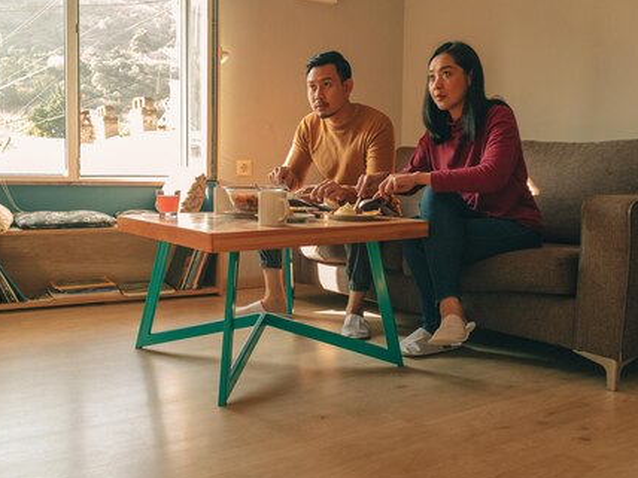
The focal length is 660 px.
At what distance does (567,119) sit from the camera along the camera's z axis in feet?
9.68

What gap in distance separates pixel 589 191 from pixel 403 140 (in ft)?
5.31

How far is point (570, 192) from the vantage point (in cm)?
243

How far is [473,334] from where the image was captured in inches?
98.9

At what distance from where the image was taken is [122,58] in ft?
11.0

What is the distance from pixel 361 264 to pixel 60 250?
59.3 inches

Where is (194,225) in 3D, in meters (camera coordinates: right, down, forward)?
(-0.32, -0.04, 1.70)

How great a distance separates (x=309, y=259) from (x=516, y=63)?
1377 mm

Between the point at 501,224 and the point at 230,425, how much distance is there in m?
1.07

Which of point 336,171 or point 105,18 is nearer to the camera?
point 336,171

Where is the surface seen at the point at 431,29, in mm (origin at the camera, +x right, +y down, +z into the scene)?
(623, -1164, 3642)

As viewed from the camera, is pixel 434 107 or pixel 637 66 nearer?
pixel 434 107

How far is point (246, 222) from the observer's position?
1.81 meters

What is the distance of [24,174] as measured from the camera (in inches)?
124

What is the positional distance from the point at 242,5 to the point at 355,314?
177 centimetres

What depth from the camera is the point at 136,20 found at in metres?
3.38

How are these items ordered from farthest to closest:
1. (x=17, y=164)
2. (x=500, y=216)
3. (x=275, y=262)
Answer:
(x=17, y=164), (x=275, y=262), (x=500, y=216)

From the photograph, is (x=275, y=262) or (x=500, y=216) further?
(x=275, y=262)

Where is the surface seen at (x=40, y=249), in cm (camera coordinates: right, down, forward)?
(-128, 5, 304)

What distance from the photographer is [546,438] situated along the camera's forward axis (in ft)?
4.98

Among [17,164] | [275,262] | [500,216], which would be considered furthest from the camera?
[17,164]

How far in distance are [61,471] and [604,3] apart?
2.68 metres

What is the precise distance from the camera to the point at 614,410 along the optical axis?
1.72 metres
